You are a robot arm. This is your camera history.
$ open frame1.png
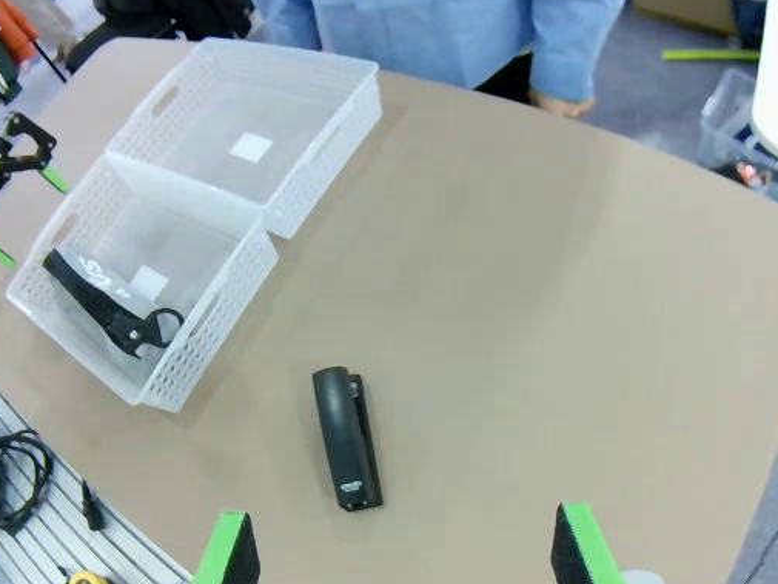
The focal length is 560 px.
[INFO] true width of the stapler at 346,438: 3.9 cm
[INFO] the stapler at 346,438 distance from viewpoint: 43.9 cm
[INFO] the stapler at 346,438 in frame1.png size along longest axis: 11.5 cm
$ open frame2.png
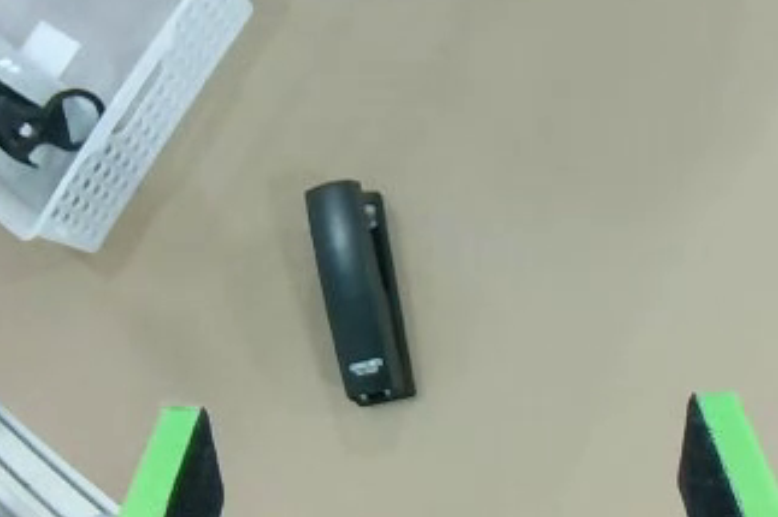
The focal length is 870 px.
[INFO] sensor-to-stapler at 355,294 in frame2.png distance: 43.9 cm
